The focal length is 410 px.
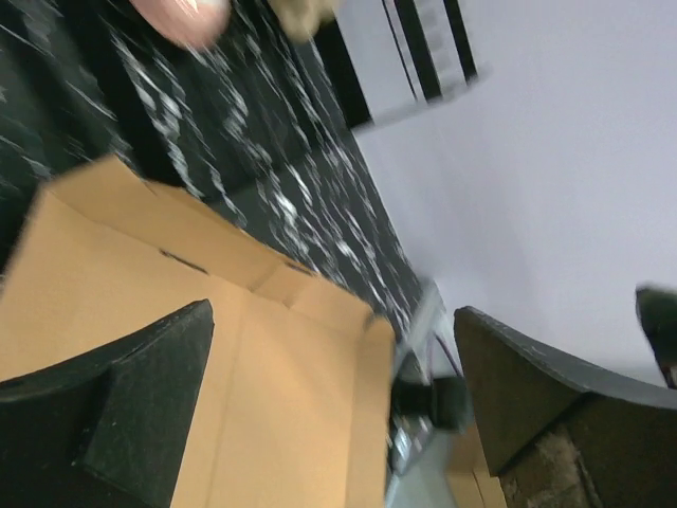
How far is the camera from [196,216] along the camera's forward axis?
0.378 m

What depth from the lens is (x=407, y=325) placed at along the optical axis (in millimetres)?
803

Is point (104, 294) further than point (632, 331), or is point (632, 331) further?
point (632, 331)

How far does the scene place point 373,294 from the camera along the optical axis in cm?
71.9

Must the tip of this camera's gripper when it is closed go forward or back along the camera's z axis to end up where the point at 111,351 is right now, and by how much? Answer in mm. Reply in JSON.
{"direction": "back", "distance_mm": 56}

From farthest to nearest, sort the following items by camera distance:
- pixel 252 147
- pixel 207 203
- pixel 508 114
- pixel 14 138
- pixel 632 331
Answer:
pixel 632 331
pixel 508 114
pixel 252 147
pixel 207 203
pixel 14 138

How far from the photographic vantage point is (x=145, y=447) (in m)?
0.097

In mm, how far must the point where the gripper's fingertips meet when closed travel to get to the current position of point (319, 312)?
439

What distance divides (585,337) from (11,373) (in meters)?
0.947

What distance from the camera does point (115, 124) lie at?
0.390 metres

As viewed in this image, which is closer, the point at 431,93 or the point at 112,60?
the point at 112,60

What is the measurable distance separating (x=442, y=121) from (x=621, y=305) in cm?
49.7

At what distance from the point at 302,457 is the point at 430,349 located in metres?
0.423

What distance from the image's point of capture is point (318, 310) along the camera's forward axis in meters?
0.579

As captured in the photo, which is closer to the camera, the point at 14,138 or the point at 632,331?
the point at 14,138

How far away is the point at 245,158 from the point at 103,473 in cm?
47.9

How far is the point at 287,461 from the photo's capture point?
49.5 centimetres

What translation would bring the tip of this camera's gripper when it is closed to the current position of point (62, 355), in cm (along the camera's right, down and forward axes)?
(-21.8, 5.8, 17.5)

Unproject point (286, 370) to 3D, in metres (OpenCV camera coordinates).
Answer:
(-0.068, 0.142, 0.520)

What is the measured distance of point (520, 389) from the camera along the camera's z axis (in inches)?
3.71

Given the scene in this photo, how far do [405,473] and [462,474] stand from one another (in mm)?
150

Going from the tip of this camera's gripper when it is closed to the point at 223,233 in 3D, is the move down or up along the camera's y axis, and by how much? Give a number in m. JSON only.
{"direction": "up", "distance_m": 0.044}

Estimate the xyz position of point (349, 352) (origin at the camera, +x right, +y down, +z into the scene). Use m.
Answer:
(0.015, 0.146, 0.633)

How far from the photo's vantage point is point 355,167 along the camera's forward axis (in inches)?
29.04

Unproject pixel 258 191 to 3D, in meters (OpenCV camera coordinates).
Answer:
(-0.105, -0.086, 0.531)

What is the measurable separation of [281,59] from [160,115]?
256 mm

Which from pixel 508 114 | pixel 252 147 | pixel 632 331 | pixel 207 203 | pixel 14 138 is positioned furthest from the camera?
pixel 632 331
